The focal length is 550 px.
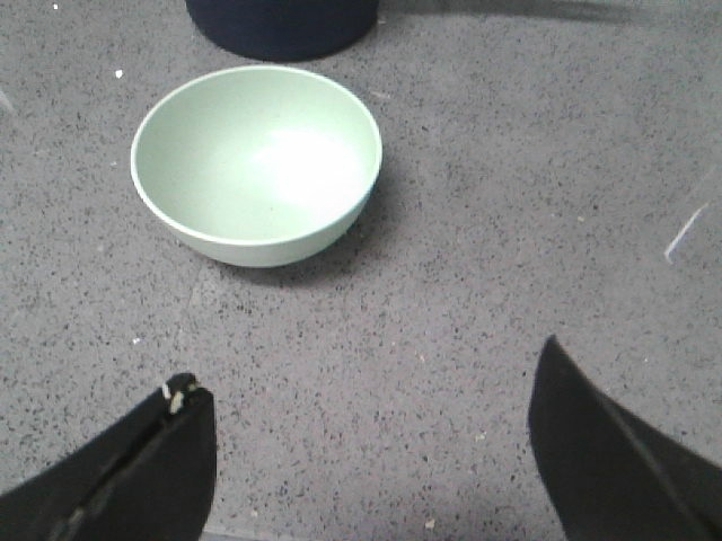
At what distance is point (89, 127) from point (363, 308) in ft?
0.765

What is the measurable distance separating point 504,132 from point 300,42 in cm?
16.5

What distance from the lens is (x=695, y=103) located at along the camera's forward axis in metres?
0.418

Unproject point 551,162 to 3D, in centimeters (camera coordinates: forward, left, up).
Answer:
(38.0, -13.2, 6.4)

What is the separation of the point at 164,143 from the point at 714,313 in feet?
1.072

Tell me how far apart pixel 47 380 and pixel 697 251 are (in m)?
0.373

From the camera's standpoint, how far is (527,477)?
262 millimetres

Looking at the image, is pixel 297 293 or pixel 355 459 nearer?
pixel 355 459

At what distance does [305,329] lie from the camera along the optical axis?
302mm

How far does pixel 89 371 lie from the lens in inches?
11.25

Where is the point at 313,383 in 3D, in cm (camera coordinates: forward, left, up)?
(28.5, 2.3, -6.5)

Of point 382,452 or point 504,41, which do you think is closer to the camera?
point 382,452

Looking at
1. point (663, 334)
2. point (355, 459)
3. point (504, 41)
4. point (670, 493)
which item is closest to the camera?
point (670, 493)

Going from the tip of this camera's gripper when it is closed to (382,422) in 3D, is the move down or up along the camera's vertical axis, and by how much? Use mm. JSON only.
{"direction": "down", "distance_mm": 49}

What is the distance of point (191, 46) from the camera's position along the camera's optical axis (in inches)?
17.25

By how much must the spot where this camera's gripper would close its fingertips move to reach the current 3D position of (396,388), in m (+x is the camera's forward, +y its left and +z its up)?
(0.168, -0.017, -0.035)

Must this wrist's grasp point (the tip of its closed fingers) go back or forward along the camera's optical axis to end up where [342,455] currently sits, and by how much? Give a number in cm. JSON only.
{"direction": "forward", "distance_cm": 14.9}

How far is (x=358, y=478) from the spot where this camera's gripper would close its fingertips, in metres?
0.160

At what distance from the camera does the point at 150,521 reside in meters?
0.087

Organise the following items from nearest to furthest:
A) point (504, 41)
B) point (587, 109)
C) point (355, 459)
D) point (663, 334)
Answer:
1. point (355, 459)
2. point (663, 334)
3. point (587, 109)
4. point (504, 41)

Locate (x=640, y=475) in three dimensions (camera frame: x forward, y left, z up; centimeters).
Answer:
(7.4, -3.7, -2.9)

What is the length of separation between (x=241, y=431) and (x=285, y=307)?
0.071 meters

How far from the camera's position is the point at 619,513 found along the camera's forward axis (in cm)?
8.0

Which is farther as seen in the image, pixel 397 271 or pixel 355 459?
pixel 397 271

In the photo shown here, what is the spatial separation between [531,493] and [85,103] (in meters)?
0.377

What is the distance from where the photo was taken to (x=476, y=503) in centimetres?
25.5

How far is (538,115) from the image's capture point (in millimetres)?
406
